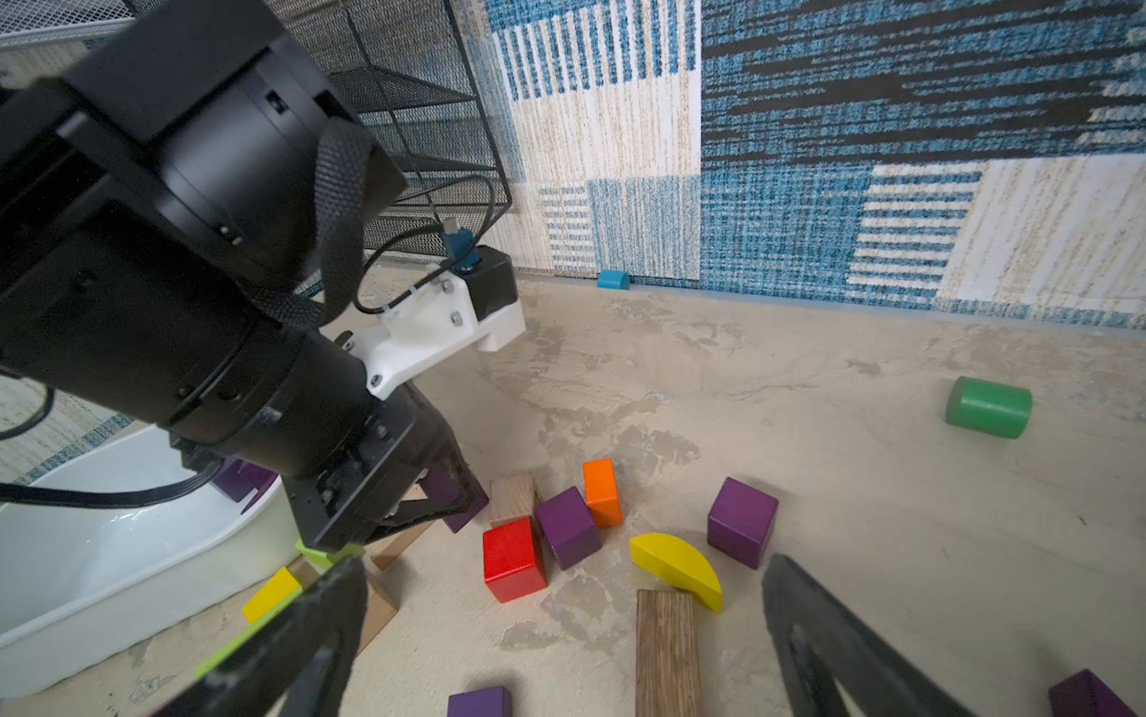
If a push sent the red block at <515, 563> sliding away from the purple cube at <742, 516>, which direction would it head from the camera's viewpoint, right or left?
Answer:
Left
Which of the purple cube at <742, 516> or the red block at <515, 563> would come nearer the other if slid rightward in the camera's view?
Answer:
The red block
